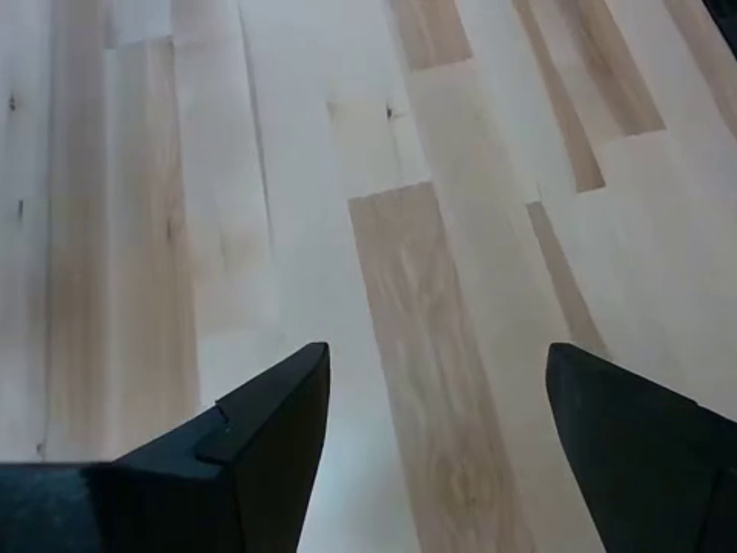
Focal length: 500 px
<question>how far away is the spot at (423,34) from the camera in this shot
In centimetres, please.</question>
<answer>30.0cm</answer>
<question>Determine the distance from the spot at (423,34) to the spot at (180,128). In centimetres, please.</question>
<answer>15.5cm</answer>
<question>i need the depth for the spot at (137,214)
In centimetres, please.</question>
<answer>27.9cm</answer>
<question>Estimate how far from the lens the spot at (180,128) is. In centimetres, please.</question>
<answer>29.6cm</answer>
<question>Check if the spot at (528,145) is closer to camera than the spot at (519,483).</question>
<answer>Nope</answer>
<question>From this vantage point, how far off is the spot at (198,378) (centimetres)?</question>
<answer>24.4cm</answer>
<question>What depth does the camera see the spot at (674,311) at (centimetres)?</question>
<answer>22.6cm</answer>
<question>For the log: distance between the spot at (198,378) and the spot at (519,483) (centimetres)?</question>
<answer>15.6cm</answer>
